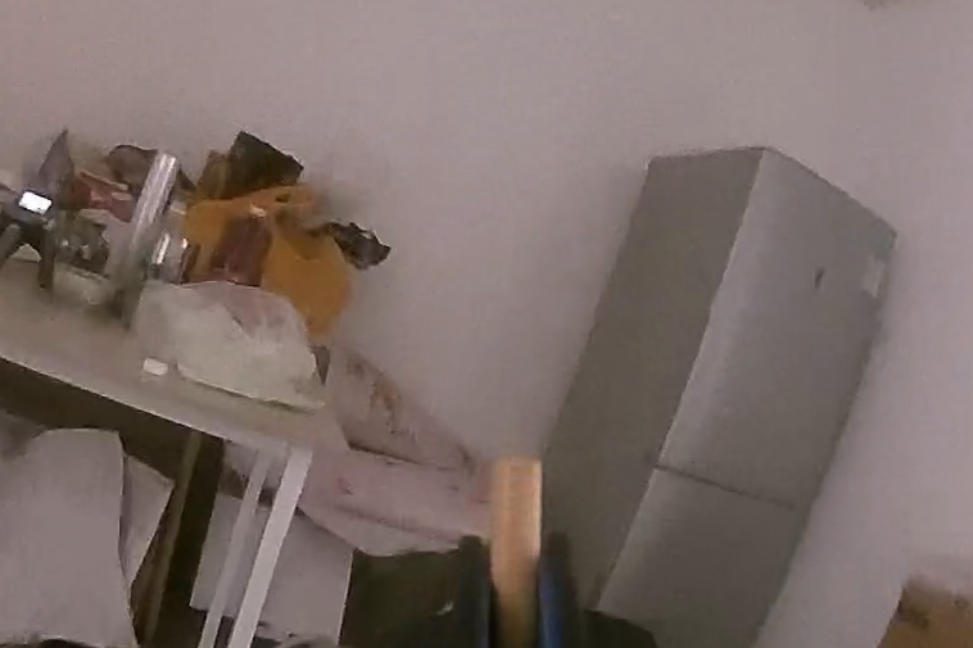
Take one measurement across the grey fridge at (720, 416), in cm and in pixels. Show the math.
True size ≈ 81.6 cm
Endpoints: (576, 363), (834, 458)
Size in the image = √((834 - 576)² + (458 - 363)²) = 275 px
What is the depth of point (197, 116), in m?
1.99
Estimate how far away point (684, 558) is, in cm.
201.5
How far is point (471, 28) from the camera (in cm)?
219.1
